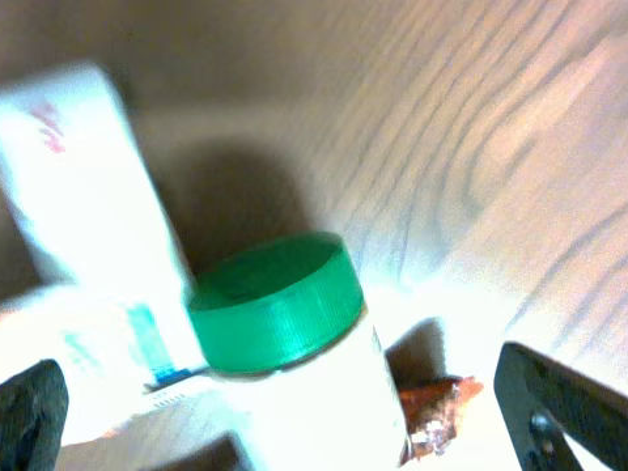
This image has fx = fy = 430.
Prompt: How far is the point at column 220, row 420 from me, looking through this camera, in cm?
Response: 19.9 centimeters

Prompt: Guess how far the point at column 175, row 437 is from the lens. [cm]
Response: 19.7 centimeters

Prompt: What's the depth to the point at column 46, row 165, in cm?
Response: 14.1 centimeters

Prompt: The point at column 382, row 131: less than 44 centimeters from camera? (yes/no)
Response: yes

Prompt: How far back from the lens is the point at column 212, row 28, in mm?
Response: 167 millimeters

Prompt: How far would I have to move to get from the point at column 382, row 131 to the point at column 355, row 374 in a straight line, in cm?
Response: 10.3 centimeters

